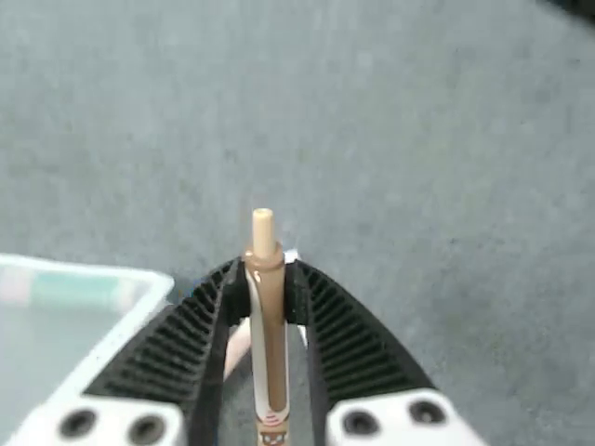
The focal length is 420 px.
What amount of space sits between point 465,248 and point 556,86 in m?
0.14

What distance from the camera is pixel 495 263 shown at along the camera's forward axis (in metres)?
0.28

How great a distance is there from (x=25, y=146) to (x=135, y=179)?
0.261 feet

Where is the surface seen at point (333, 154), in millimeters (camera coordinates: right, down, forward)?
(28, -44, 293)

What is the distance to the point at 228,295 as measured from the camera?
11.7 centimetres

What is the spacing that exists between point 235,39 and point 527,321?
27.6cm

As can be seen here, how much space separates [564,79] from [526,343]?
7.51 inches

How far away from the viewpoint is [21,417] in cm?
25.2

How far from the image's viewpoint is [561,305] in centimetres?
27.2

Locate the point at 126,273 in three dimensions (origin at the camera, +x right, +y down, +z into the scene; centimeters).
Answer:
(-10.6, 3.5, 27.1)

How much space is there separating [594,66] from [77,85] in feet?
1.23

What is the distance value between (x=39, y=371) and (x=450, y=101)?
1.058 ft

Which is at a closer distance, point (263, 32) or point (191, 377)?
point (191, 377)

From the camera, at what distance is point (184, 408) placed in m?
0.08

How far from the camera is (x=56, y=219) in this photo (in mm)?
279

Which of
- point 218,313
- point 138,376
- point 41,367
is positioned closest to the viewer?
point 138,376

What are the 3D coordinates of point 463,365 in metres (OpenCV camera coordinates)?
(0.106, 0.091, 0.264)

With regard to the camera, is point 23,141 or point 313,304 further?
point 23,141

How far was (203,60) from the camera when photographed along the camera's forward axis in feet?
1.00

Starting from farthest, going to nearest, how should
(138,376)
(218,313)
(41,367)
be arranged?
(41,367), (218,313), (138,376)

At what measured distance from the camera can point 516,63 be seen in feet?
1.02

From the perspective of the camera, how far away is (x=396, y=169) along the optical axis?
29.1 centimetres
